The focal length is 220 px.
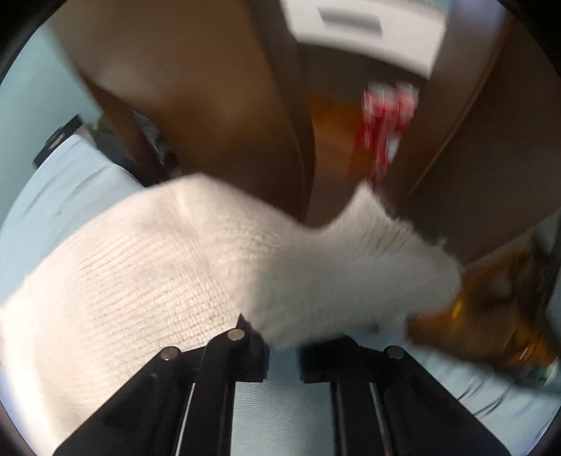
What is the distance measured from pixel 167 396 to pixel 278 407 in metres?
0.08

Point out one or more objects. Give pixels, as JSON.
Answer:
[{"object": "cream sleeve", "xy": [281, 267]}]

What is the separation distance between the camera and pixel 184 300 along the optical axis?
11.5 cm

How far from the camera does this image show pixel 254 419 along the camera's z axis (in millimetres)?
98

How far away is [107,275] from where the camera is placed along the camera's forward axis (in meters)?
0.12

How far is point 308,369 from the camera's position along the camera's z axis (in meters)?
0.07

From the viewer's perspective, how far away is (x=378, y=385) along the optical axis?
6.3 centimetres

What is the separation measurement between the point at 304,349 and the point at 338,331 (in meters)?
0.02

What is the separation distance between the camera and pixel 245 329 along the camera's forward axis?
0.284 feet

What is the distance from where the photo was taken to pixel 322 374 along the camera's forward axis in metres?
0.07

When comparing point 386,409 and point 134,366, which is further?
point 134,366

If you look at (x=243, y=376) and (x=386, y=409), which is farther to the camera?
(x=243, y=376)

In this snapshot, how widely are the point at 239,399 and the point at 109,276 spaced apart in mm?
119

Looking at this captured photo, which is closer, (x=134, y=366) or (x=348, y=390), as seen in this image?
(x=348, y=390)

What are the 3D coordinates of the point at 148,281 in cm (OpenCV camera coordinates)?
(-8.5, 2.3, 11.8)

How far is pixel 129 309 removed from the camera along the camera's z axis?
4.32 inches

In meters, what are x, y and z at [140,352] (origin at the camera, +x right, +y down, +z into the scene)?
(-0.086, 0.065, 0.099)

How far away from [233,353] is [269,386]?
0.182ft
